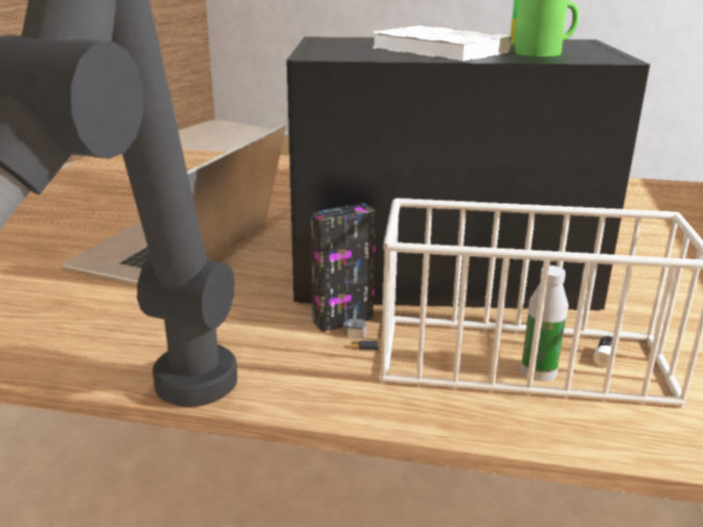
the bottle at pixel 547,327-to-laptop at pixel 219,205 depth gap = 311 mm
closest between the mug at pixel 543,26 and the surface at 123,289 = the mug at pixel 543,26
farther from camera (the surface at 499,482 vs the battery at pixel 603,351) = the surface at 499,482
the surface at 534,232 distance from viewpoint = 1103 mm
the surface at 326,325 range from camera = 1085 mm
